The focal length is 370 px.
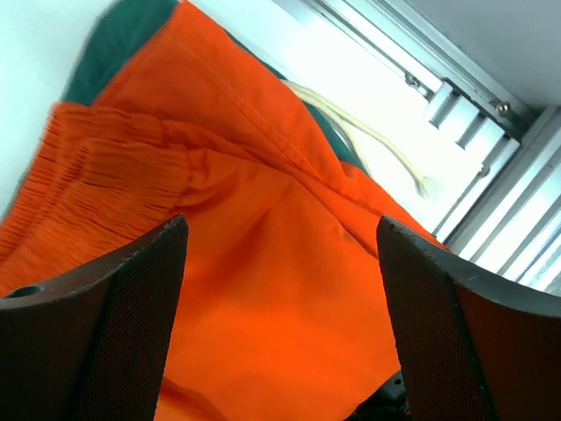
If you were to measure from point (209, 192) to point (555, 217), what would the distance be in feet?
0.990

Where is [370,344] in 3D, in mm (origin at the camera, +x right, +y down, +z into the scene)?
(68, 101, 273)

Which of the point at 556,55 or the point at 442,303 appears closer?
the point at 442,303

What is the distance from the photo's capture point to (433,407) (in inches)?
3.77

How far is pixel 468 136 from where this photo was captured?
306 millimetres

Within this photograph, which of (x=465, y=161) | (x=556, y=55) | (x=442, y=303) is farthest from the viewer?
(x=465, y=161)

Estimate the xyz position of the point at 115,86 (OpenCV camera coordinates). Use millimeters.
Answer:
(-111, -83, 243)

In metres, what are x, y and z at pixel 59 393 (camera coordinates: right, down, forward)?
(-0.038, 0.032, 0.062)

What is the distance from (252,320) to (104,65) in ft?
0.685

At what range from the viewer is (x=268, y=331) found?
0.870 feet

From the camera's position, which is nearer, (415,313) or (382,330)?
(415,313)

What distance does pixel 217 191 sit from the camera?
0.792ft

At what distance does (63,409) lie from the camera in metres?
0.063

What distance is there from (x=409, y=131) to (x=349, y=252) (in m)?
0.119

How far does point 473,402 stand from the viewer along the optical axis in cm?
7.5

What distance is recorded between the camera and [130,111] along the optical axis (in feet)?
0.808

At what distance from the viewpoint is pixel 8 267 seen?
0.230 m

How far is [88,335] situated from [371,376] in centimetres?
25.8

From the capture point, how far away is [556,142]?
30.0 cm

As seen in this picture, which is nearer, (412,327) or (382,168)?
(412,327)

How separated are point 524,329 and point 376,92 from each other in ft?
0.862

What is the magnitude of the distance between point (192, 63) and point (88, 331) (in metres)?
0.208

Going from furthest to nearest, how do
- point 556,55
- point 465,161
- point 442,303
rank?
point 465,161
point 556,55
point 442,303
